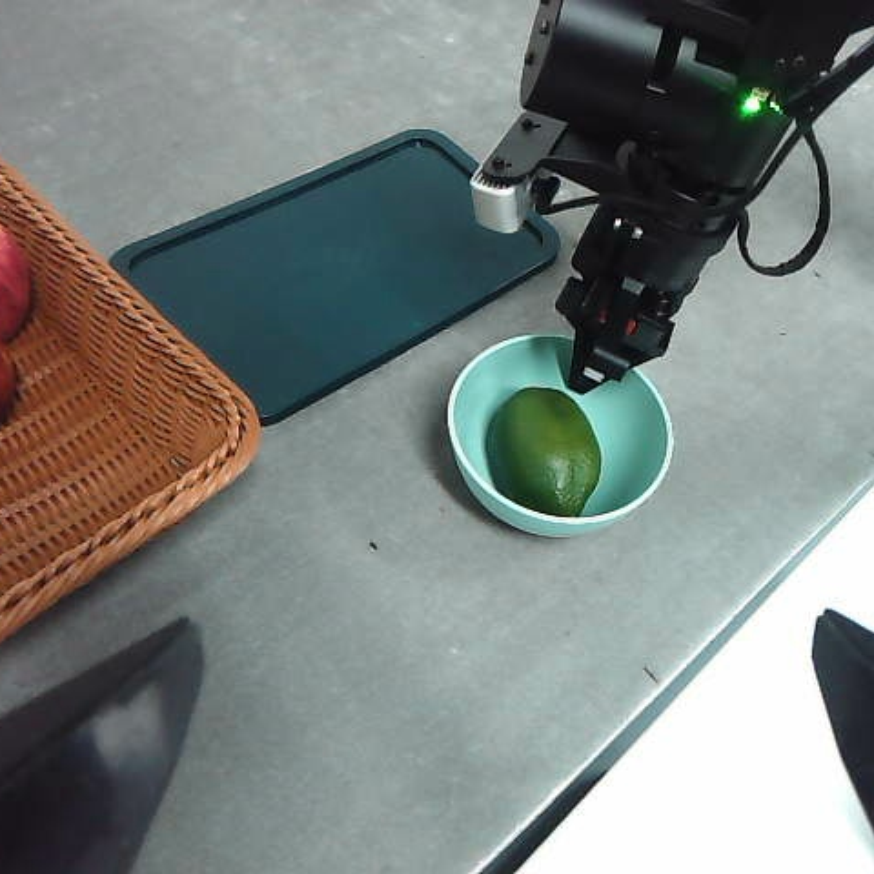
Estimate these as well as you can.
Straight-line range from the fingertips to the pale teal bowl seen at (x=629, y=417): 14.3in.
Straight-line range from the fingertips to the avocado: 12.6in.
Straight-line range from the fingertips to the wicker basket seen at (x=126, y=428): 15.3in.
